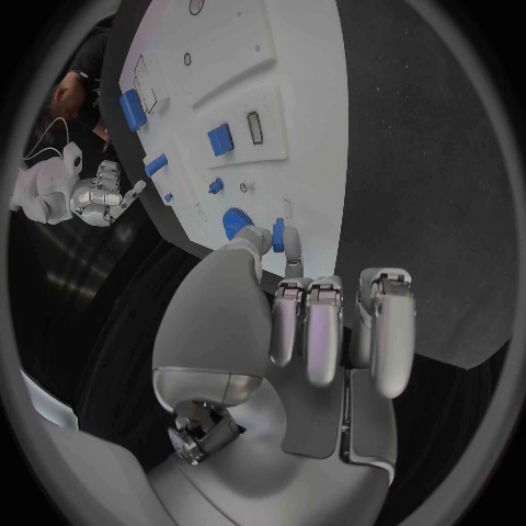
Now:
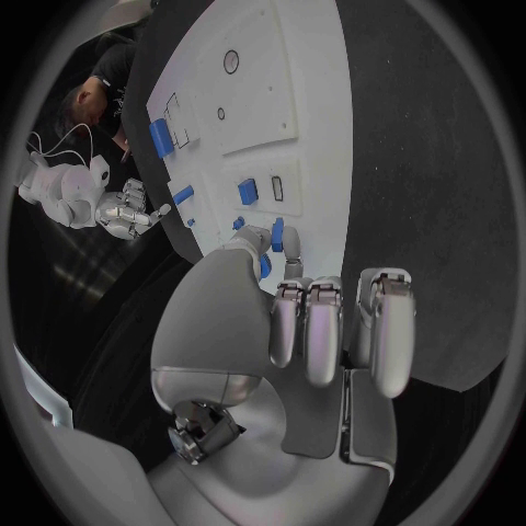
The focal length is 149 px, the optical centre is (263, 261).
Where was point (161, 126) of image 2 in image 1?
[132, 97]
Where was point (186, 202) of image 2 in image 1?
[160, 173]
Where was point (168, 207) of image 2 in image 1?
[142, 184]
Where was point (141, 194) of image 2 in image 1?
[115, 175]
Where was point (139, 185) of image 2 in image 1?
[113, 166]
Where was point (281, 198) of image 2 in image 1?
[260, 140]
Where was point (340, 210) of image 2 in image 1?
[336, 145]
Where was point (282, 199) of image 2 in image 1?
[261, 141]
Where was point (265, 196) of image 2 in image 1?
[242, 142]
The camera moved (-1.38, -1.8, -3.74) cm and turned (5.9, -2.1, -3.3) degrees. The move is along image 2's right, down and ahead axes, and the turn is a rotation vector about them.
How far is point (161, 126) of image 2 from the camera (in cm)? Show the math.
Match in image 1: (132, 97)
Lens distortion: too large to triangulate
Depth by eye: about 20.0 cm
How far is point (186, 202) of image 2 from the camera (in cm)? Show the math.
Match in image 1: (160, 173)
Lens distortion: too large to triangulate
Depth by eye: about 28.9 cm
